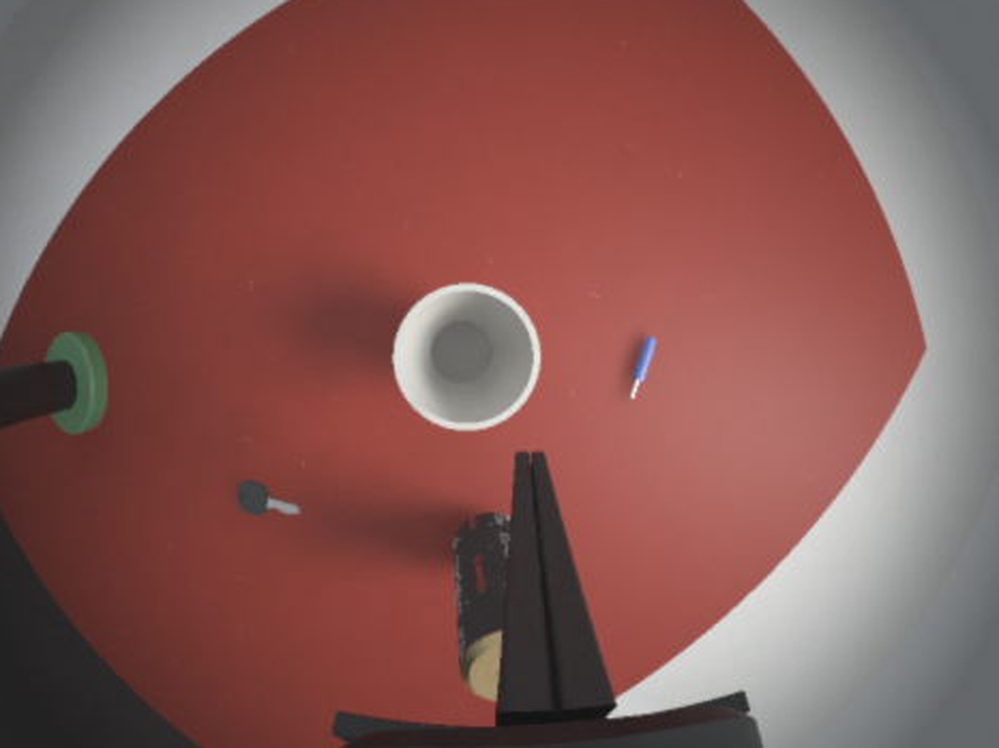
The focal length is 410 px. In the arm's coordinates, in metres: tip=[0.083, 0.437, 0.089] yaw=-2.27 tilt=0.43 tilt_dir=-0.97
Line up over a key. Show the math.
Key: pixel (260, 500)
Going straight down, the gripper lands at: (490, 406)
Error right in the image ~ -0.173 m
Error up in the image ~ -0.068 m
Image right, in the arm's axes = (cos(yaw), sin(yaw)) = (cos(-2.27), sin(-2.27)) = (-0.644, -0.765)
Image up, in the arm's axes = (-sin(yaw), cos(yaw)) = (0.765, -0.644)
Move = error right * image right + error up * image up = -0.173 * (-0.644, -0.765) + (-0.068) * (0.765, -0.644) = (0.059, 0.176) m
Target = tip + move = (0.083, 0.437) + (0.059, 0.176) = (0.142, 0.613) m
Distance to move = sqrt(0.059**2 + 0.176**2) = 0.186 m
Lined up before moving (within 0.02 m)? 0.186 >= 0.02, so no
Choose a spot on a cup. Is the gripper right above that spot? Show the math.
Cup: pixel (466, 356)
Going straight down, the gripper lands at: (490, 406)
Error right in the image ~ -0.017 m
Error up in the image ~ 0.034 m
Image right, in the arm's axes = (cos(yaw), sin(yaw)) = (cos(-2.27), sin(-2.27)) = (-0.644, -0.765)
Image up, in the arm's axes = (-sin(yaw), cos(yaw)) = (0.765, -0.644)
Move = error right * image right + error up * image up = -0.017 * (-0.644, -0.765) + 0.034 * (0.765, -0.644) = (0.037, -0.009) m
Target = tip + move = (0.083, 0.437) + (0.037, -0.009) = (0.120, 0.428) m
Distance to move = sqrt(0.037**2 + (-0.009)**2) = 0.038 m
Lined up (within 0.02 m)? 0.038 >= 0.02, so no
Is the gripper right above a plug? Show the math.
Plug: pixel (642, 365)
Going straight down, the gripper lands at: (490, 406)
Error right in the image ~ 0.105 m
Error up in the image ~ 0.029 m
Image right, in the arm's axes = (cos(yaw), sin(yaw)) = (cos(-2.27), sin(-2.27)) = (-0.644, -0.765)
Image up, in the arm's axes = (-sin(yaw), cos(yaw)) = (0.765, -0.644)
Move = error right * image right + error up * image up = 0.105 * (-0.644, -0.765) + 0.029 * (0.765, -0.644) = (-0.045, -0.099) m
Target = tip + move = (0.083, 0.437) + (-0.045, -0.099) = (0.038, 0.338) m
Distance to move = sqrt((-0.045)**2 + (-0.099)**2) = 0.109 m
Lined up (within 0.02 m)? 0.109 >= 0.02, so no
